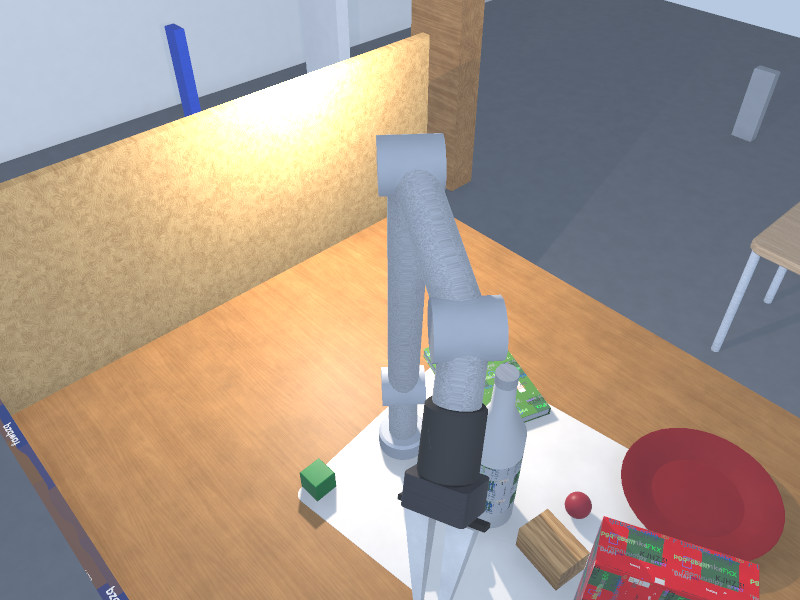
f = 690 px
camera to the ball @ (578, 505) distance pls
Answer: 1.015 m
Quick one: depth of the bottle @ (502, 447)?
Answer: 0.901 m
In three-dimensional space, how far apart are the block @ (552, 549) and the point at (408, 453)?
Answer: 0.268 m
